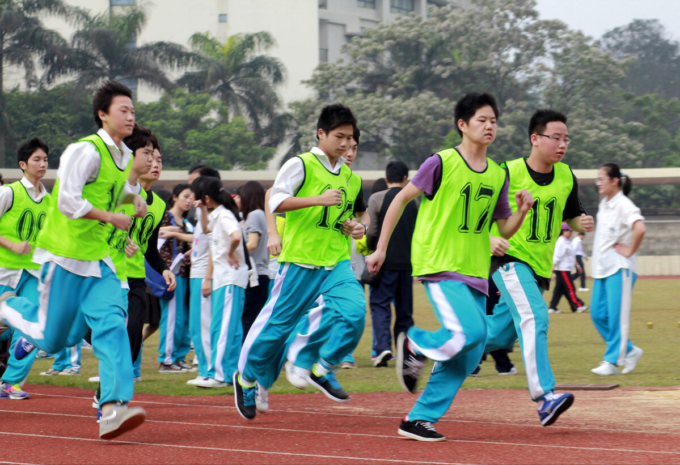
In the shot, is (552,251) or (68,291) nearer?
(68,291)

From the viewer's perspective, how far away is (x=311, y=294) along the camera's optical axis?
11.5 metres

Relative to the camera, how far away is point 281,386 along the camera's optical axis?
51.0 feet

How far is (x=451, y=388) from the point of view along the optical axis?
9750 millimetres

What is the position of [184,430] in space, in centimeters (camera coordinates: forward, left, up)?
(1066, 102, -130)

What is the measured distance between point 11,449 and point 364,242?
10.4 metres

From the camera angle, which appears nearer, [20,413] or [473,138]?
[473,138]

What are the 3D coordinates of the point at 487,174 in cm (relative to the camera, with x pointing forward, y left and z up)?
(1017, -92, 36)

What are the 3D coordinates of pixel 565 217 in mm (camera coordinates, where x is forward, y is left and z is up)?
(12180, -1686, 115)

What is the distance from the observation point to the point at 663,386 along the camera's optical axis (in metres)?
14.2

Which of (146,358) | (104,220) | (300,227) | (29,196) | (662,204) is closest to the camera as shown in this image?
(104,220)

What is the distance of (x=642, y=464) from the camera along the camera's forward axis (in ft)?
27.3

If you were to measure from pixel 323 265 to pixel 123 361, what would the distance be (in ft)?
7.46

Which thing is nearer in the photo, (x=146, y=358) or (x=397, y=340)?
(x=397, y=340)

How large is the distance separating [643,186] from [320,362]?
6948 cm

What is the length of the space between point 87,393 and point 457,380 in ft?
19.4

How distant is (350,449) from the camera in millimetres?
9211

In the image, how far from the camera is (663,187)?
7919cm

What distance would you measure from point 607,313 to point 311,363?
6267 millimetres

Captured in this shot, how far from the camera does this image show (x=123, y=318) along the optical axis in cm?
985

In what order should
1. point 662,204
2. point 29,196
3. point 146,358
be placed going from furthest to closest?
1. point 662,204
2. point 146,358
3. point 29,196

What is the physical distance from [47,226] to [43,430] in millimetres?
1577

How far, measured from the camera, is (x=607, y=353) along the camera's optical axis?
1666 centimetres
